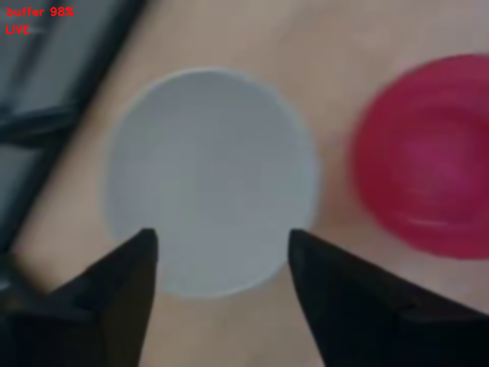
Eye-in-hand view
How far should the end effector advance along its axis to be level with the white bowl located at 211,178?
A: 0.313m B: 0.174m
B
